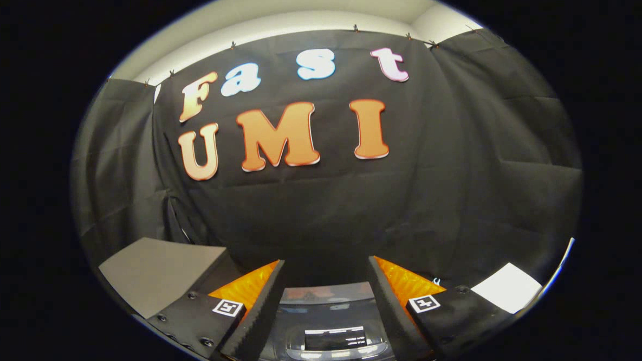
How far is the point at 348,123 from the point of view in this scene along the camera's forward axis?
2.432 feet

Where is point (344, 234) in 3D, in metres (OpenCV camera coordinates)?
(0.113, 0.306, 0.815)

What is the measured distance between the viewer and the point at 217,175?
0.785 m

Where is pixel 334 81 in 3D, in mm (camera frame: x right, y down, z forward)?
(60, -550, 711)

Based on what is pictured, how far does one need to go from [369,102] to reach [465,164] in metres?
0.655

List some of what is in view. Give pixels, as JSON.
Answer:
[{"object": "washing machine", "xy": [330, 341]}]

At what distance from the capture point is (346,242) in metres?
0.821

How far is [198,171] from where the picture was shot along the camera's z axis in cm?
78.2

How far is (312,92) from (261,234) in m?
0.846

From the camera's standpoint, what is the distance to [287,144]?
75.8 cm

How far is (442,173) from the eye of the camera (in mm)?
747

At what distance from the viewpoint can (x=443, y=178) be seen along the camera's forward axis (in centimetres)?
75.0

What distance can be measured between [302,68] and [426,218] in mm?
1107

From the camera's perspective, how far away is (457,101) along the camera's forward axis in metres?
0.663

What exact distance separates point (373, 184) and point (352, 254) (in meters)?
0.435
